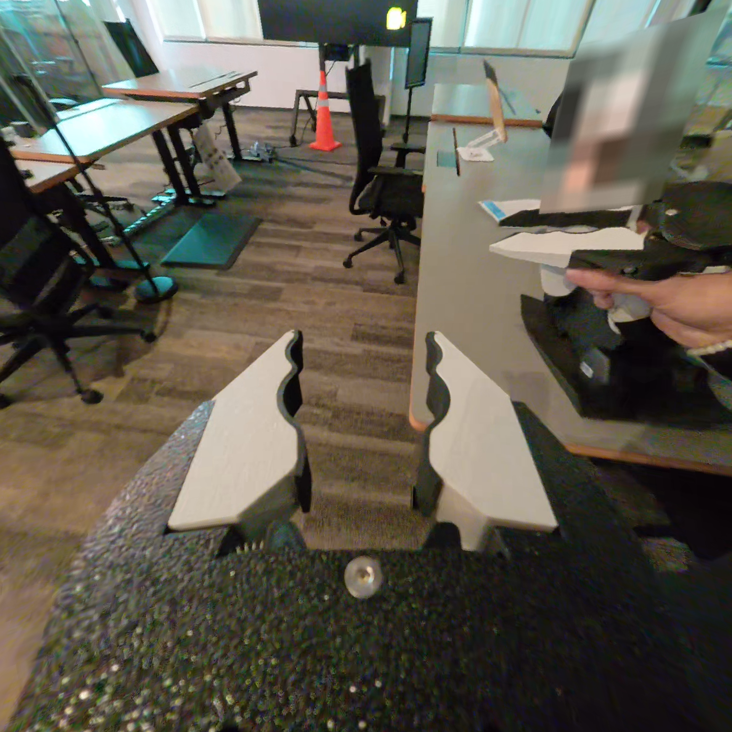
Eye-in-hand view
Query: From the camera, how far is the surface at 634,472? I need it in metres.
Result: Its depth is about 1.028 m.
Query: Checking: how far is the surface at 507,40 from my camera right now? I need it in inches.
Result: Looks like 164.2 in.
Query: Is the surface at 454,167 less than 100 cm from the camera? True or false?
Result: false
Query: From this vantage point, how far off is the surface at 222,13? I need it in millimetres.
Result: That's 4309 mm.
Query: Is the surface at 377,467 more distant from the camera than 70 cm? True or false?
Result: true
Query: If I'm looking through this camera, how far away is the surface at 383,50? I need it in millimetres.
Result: About 4050 mm from the camera.
